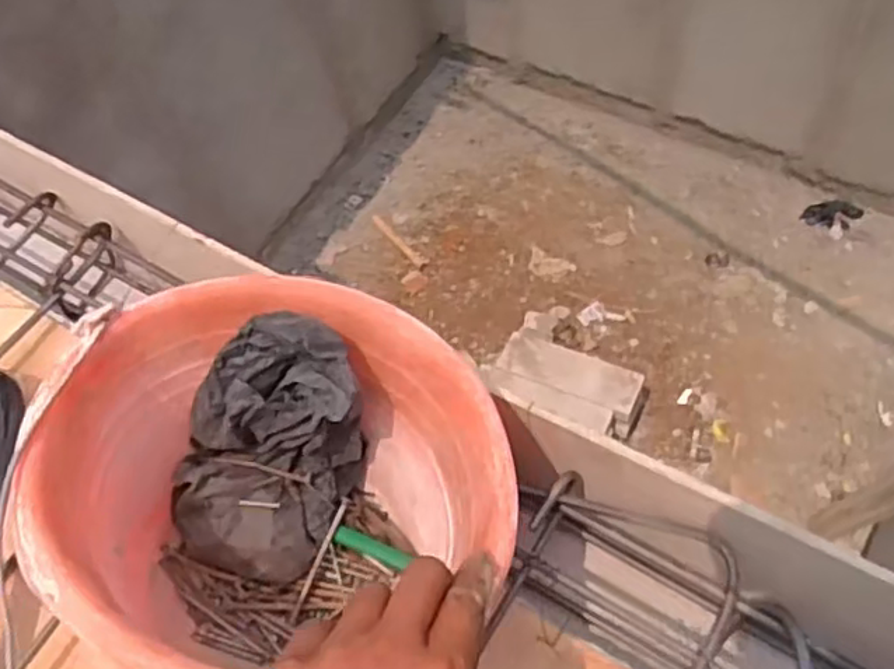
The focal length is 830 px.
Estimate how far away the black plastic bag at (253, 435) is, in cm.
49.7
